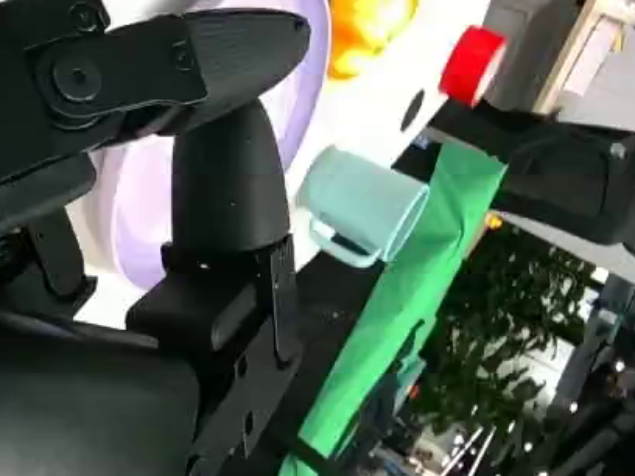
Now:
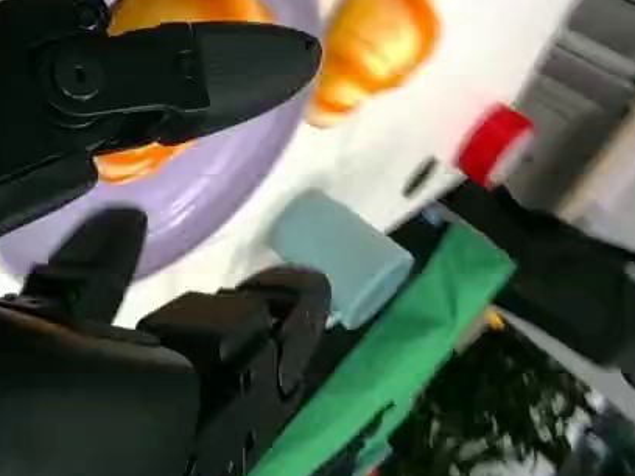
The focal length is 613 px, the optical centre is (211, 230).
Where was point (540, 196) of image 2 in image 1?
[515, 96]
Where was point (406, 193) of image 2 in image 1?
[403, 128]
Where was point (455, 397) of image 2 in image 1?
[469, 302]
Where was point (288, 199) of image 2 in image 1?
[312, 159]
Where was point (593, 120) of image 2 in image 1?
[554, 12]
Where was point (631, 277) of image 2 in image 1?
[613, 154]
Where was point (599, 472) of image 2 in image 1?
[616, 341]
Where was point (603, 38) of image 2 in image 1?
out of view
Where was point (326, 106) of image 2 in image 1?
[338, 76]
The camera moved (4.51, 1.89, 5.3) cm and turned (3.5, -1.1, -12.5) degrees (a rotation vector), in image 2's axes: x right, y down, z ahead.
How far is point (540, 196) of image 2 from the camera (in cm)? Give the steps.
In image 1: (515, 96)
Lens distortion: small
Corrected for the turn = (515, 96) rotated by (-3.5, 1.1, 12.5) degrees = (545, 203)
Shift in y = 203 − 196 = 7 px, too small to triangulate
Depth ≈ 192.8 cm
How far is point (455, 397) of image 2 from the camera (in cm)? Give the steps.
In image 1: (469, 302)
Lens distortion: small
Corrected for the turn = (469, 302) rotated by (-3.5, 1.1, 12.5) degrees = (460, 398)
Shift in x = 460 − 455 = 5 px, too small to triangulate
Depth ≈ 384.0 cm
